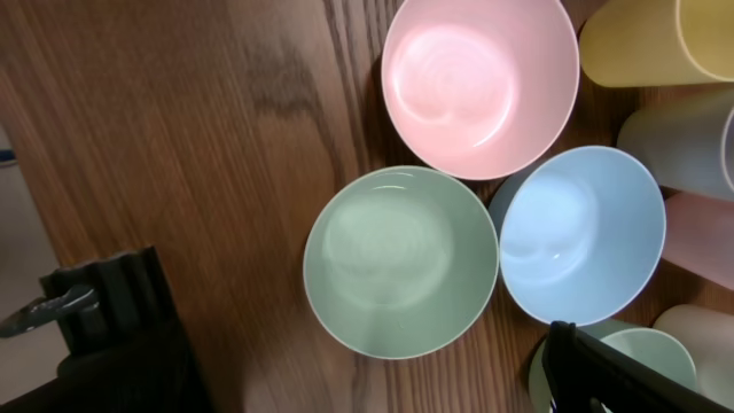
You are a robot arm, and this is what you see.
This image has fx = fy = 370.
Question: How far is the teal bowl at pixel <401, 262> displaced sideways from the gripper fingers?
Answer: 2.5 cm to the right

Question: Am I, at my fingertips, closer than 10 cm to the large bowl at pixel <479, 55>? Return a boolean.
Answer: false

Question: The teal bowl at pixel <401, 262>: still ahead of the fingertips after they advance 24 cm in the direction they face? Return a boolean.
Answer: false

